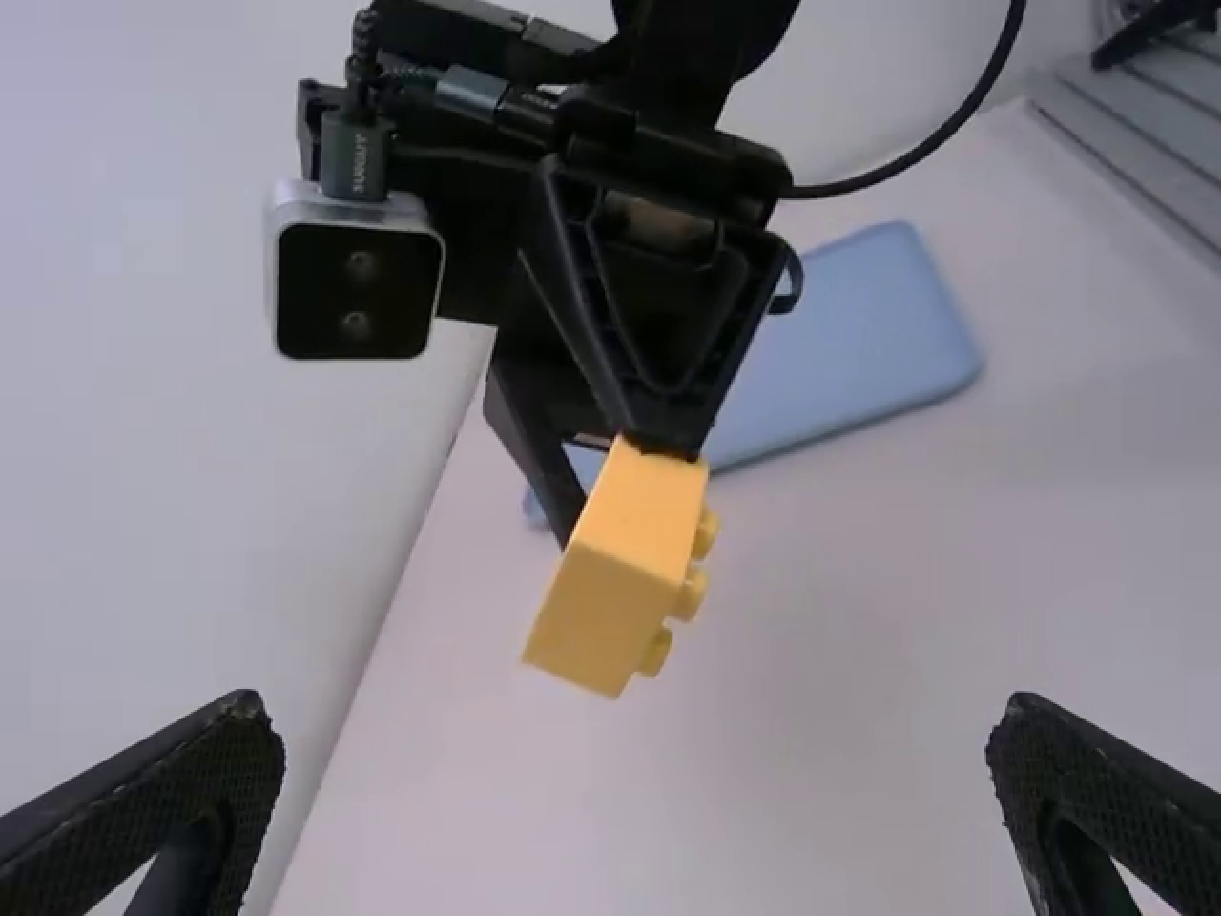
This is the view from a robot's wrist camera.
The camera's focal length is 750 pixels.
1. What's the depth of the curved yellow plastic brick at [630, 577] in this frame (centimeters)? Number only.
11.4
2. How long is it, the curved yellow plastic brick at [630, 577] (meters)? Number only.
0.043
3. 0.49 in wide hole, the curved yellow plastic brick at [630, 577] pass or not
No.
